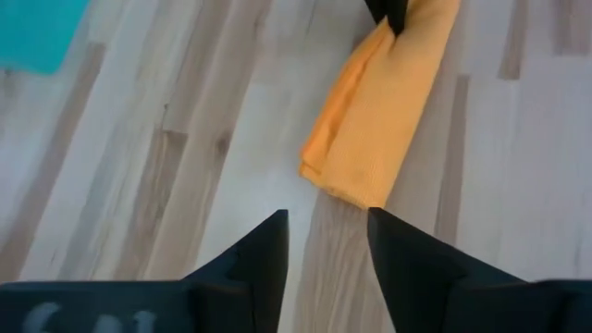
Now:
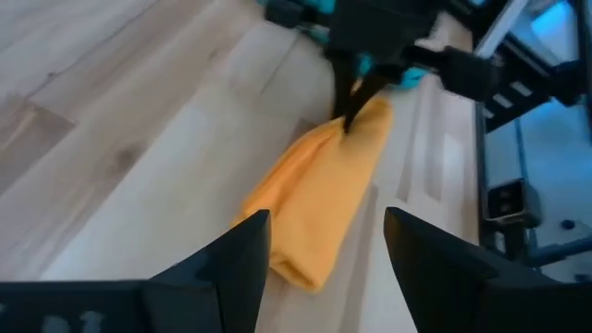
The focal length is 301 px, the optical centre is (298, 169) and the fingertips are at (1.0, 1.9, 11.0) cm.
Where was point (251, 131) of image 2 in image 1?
[305, 79]
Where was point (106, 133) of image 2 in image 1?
[206, 131]
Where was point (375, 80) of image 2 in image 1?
out of view
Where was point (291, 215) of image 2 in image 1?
[340, 150]
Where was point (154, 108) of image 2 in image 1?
[229, 96]
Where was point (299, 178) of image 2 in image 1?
[346, 107]
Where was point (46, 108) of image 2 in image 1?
[171, 130]
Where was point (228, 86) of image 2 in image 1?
[277, 46]
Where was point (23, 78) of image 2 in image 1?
[154, 115]
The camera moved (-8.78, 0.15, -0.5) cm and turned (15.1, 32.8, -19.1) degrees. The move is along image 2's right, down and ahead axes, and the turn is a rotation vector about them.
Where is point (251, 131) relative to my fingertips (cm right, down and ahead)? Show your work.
Same point in image 1: (305, 79)
Lens distortion: small
Without the rotation = (305, 79) rotated by (-15.1, -32.8, 19.1) degrees = (141, 132)
Shift in x = 141 − 251 = -110 px
Pixels from centre = 141 − 298 = -157 px
Depth = (focal length × move right − pixels from centre × move ahead) ÷ shift = (301 × (-8.78) − (-157) × (-0.5)) ÷ (-110) = (-2642.78 − 78.5) ÷ (-110) = -2721.28 ÷ (-110) = 24.7 cm
Right of the camera = (x − centre x) × depth ÷ focal length = (251 − 298) × 24.7 ÷ 301 = -3.9 cm
Down from the camera = (y − centre y) × depth ÷ focal length = (131 − 169) × 24.7 ÷ 301 = -3.1 cm
Offset = (right, down, depth) − fingertips = (-3.9, -3.1, 24.7) − (1.0, 1.9, 11.0) = (-4.9, -5.0, 13.7) cm
Between the fingers? no
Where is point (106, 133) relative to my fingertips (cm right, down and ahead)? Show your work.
Same point in image 1: (206, 131)
Lens distortion: small
Without the rotation = (206, 131) rotated by (-15.1, -32.8, 19.1) degrees = (-35, 135)
Shift in x = -35 − 106 = -141 px
Pixels from centre = -35 − 298 = -333 px
Depth = (focal length × move right − pixels from centre × move ahead) ÷ shift = (301 × (-8.78) − (-333) × (-0.5)) ÷ (-141) = (-2642.78 − 166.5) ÷ (-141) = -2809.28 ÷ (-141) = 19.9 cm
Right of the camera = (x − centre x) × depth ÷ focal length = (106 − 298) × 19.9 ÷ 301 = -12.7 cm
Down from the camera = (y − centre y) × depth ÷ focal length = (133 − 169) × 19.9 ÷ 301 = -2.4 cm
Offset = (right, down, depth) − fingertips = (-12.7, -2.4, 19.9) − (1.0, 1.9, 11.0) = (-13.7, -4.3, 8.9) cm
Between the fingers? no
